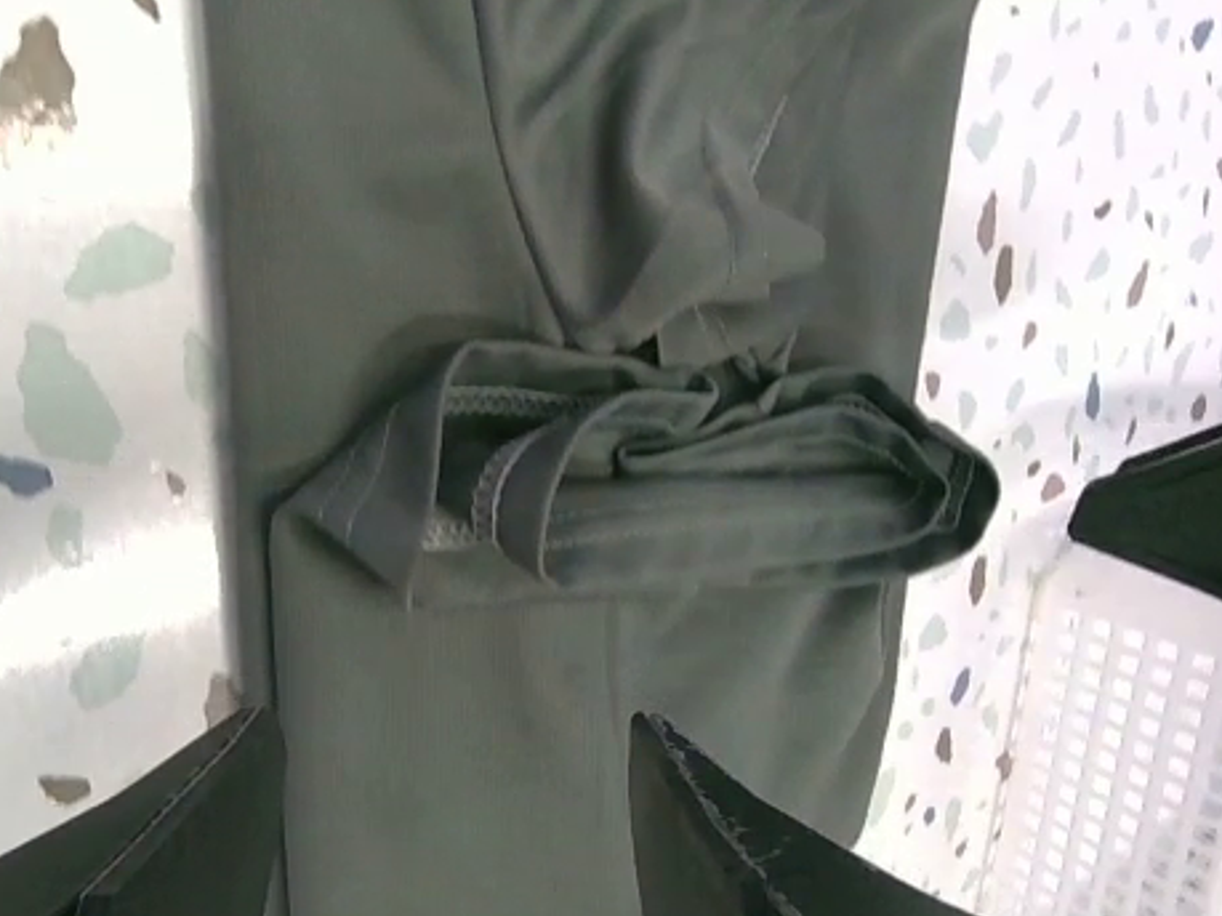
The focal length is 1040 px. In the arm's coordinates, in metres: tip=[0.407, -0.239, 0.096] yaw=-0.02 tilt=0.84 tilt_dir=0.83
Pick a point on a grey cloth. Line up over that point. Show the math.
Grey cloth: pixel (579, 179)
Where the gripper would land: (220, 594)
Error right in the image ≈ 0.082 m
Error up in the image ≈ 0.086 m
Image right, in the arm's axes = (cos(yaw), sin(yaw)) = (cos(-0.02), sin(-0.02)) = (1.000, -0.020)
Image up, in the arm's axes = (-sin(yaw), cos(yaw)) = (0.020, 1.000)
Move = error right * image right + error up * image up = 0.082 * (1.000, -0.020) + 0.086 * (0.020, 1.000) = (0.084, 0.084) m
Target = tip + move = (0.407, -0.239) + (0.084, 0.084) = (0.491, -0.155) m
Distance to move = sqrt(0.084^2 + 0.084^2) = 0.119 m
Lined up before the move (within 0.02 m)? 0.119 >= 0.02, so no
